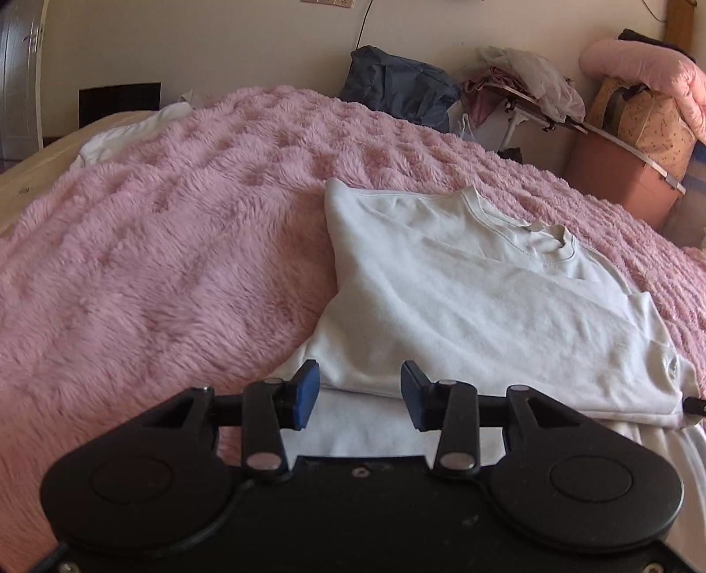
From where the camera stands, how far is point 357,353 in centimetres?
19.1

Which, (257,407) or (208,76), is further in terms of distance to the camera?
(208,76)

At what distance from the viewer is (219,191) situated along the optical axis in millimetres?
277

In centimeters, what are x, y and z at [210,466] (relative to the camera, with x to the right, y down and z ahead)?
(-3.0, 3.6, 5.4)

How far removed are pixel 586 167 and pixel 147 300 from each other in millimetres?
1794

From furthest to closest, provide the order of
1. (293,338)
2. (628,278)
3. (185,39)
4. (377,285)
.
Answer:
(185,39) > (628,278) > (377,285) > (293,338)

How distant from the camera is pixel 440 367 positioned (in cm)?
19.0

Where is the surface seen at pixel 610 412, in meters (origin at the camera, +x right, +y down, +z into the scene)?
(0.190, 0.096, 0.186)

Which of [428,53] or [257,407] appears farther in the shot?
[428,53]

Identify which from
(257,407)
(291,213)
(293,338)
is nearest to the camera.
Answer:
(257,407)

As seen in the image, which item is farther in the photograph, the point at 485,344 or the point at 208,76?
the point at 208,76

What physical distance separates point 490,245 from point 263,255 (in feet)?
0.77

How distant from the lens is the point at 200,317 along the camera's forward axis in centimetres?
18.0

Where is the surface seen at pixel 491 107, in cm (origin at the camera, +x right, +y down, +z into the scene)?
(65.0, -90.4, 138.7)

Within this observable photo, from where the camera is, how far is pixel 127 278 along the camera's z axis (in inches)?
7.08

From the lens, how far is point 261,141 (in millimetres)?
386

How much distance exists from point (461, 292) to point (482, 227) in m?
0.14

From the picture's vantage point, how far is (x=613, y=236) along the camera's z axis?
536 millimetres

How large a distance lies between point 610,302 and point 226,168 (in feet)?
1.53

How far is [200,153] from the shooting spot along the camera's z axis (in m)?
0.33

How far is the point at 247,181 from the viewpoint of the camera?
12.53 inches

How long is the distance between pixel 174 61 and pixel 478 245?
1885mm

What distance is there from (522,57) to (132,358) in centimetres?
152.7
